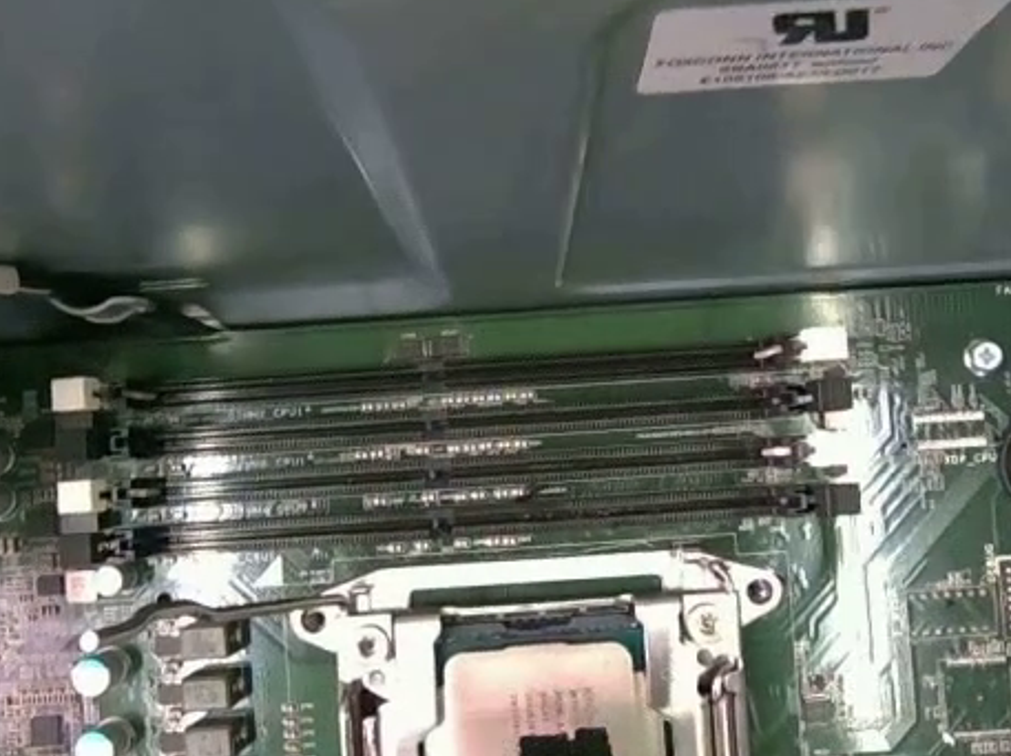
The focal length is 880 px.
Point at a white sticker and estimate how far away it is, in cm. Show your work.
Location: (870, 38)
Edges: (647, 52), (976, 32)
Size in pixels = √((976 − 647)² + (52 − 32)²) = 330 px
Real size ≈ 3.0 cm
Distance = focal length × real size ÷ size in pixels = 880 × 3.0 ÷ 330 = 8.0 cm
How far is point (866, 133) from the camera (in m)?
0.102
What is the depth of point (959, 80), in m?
0.088
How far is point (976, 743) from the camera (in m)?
0.184
